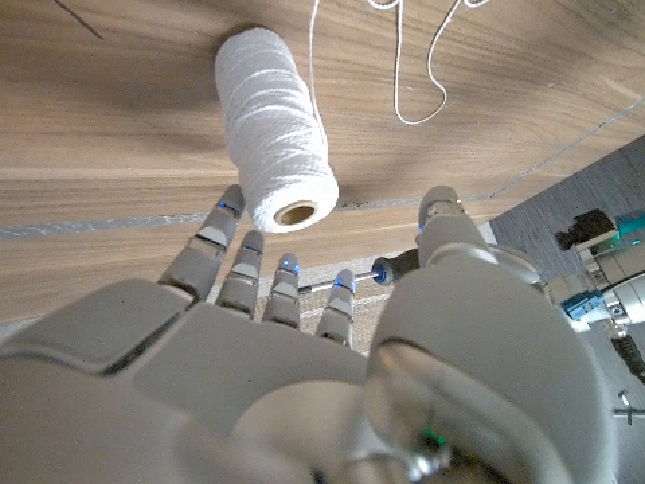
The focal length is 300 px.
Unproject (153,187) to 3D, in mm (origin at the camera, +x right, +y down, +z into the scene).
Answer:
(-152, -45, 262)

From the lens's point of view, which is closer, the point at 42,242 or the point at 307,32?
the point at 307,32

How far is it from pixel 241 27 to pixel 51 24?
0.290 ft

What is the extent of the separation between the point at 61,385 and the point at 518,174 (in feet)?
2.268

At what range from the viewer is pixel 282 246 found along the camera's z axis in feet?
1.622

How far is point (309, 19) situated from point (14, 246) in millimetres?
319

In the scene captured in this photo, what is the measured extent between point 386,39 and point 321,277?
513 millimetres

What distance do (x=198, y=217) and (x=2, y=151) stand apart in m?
0.164

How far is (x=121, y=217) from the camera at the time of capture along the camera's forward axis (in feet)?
0.932

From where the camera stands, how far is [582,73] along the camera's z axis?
1.112 ft

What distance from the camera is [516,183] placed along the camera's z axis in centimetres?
63.2

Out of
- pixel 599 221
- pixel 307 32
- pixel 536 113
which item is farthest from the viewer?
pixel 536 113

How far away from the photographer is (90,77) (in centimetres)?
16.2

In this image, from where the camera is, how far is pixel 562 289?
26.9 centimetres

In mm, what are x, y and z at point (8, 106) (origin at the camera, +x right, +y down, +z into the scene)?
(-175, -70, 160)

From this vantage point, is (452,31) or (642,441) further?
(642,441)

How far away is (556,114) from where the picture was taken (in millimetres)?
408

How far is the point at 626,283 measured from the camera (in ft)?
0.779

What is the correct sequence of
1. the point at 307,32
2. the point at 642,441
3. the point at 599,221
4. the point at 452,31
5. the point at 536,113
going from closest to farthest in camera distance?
the point at 307,32 < the point at 452,31 < the point at 599,221 < the point at 536,113 < the point at 642,441

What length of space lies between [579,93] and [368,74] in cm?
31.5

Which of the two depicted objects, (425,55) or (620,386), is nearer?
(425,55)

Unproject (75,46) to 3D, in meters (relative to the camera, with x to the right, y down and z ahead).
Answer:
(-0.124, -0.091, 0.146)

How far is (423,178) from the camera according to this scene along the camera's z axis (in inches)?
17.59
